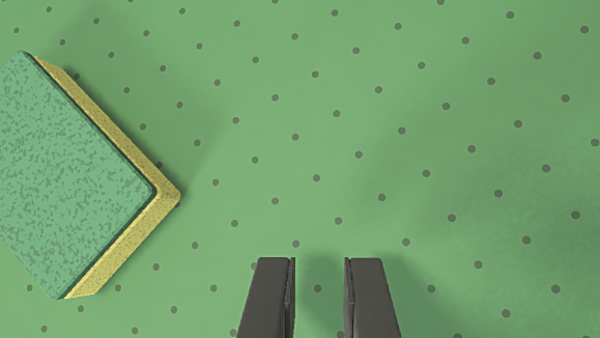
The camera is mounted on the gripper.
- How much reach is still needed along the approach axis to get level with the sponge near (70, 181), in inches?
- 1.6 in
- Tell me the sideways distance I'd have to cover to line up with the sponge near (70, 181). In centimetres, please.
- 10.6 cm to the left
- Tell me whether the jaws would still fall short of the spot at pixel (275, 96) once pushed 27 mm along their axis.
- yes
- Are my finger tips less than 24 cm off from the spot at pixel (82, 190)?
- yes
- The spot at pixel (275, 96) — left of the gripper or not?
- yes
